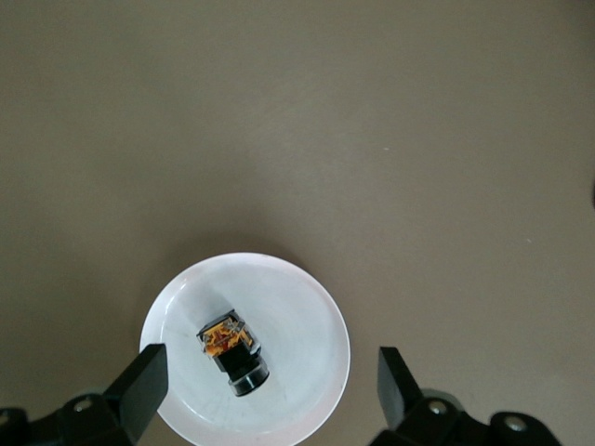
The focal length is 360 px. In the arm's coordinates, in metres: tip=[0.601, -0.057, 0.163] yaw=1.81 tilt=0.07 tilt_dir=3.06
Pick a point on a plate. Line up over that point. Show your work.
Plate: at (290, 311)
Where the gripper would land: (282, 282)
Offset right in the image ≈ 0.007 m
Offset up in the image ≈ -0.027 m
Image right, in the arm's axes = (cos(yaw), sin(yaw)) = (cos(1.81), sin(1.81)) = (-0.237, 0.972)
Image up, in the arm's axes = (-sin(yaw), cos(yaw)) = (-0.972, -0.237)
Move = offset right · image right + offset up · image up = 0.007 · (-0.237, 0.972) + (-0.027) · (-0.972, -0.237) = (0.025, 0.013) m
Target = tip + move = (0.601, -0.057) + (0.025, 0.013) = (0.626, -0.044) m
Length of the move = √(0.025² + 0.013²) = 0.028 m
Lined up before moving (within 0.02 m)? 0.028 ≥ 0.02, so no
